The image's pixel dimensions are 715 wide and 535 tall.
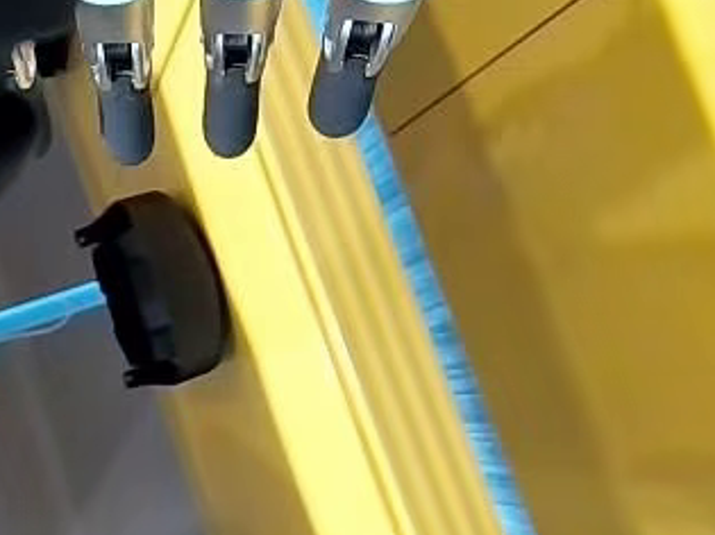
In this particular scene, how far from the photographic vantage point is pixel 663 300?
55.9 cm

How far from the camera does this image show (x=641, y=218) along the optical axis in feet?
1.802

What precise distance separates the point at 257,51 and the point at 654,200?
43.2 centimetres

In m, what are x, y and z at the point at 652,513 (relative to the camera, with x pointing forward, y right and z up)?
(0.657, 0.229, -0.200)

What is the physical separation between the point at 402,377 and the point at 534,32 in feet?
1.270

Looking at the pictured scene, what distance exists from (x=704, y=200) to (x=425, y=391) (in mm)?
322

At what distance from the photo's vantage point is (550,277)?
0.646 meters

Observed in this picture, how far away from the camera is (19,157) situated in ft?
0.193

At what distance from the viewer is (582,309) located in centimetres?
63.0

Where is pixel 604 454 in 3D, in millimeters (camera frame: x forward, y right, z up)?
(680, 201, -159)

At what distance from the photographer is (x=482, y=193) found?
2.220 ft

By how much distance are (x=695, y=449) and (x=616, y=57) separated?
286 millimetres

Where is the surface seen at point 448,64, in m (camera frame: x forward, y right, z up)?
(0.648, 0.072, 0.171)

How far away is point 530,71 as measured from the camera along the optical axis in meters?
0.578

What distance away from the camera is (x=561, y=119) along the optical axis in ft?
1.869

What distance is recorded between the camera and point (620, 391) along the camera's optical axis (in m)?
0.631
